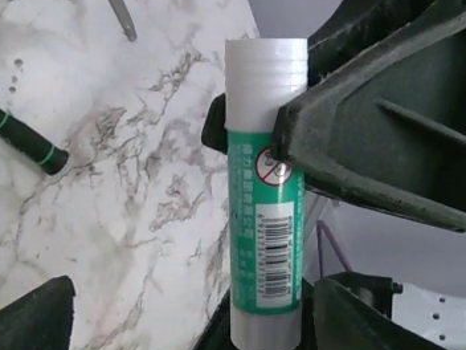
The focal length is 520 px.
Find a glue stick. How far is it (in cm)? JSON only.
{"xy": [266, 69], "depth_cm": 12.1}
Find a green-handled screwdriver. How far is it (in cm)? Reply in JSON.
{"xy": [48, 158], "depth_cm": 33.1}
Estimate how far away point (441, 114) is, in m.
0.159
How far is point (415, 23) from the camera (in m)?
0.146
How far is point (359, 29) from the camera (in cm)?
16.4
